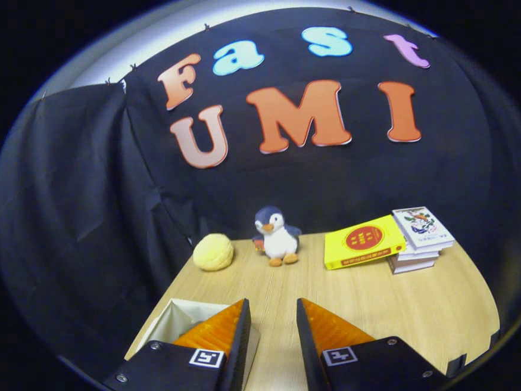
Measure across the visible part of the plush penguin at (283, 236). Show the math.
True size ~ 13.4 cm
Opposite edges: (260, 235), (298, 237)
Apparent size = sqrt((298 - 260)**2 + (237 - 235)**2) = 38 px
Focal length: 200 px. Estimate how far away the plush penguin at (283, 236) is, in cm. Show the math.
Depth = focal length * true size / apparent size = 200 * 13.4 / 38 = 70.5 cm
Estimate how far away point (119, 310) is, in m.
0.689
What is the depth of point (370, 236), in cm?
57.5
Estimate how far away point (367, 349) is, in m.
0.062
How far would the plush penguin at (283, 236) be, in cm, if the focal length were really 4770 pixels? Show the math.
Depth = focal length * true size / apparent size = 4770 * 13.4 / 38 = 1682.1 cm
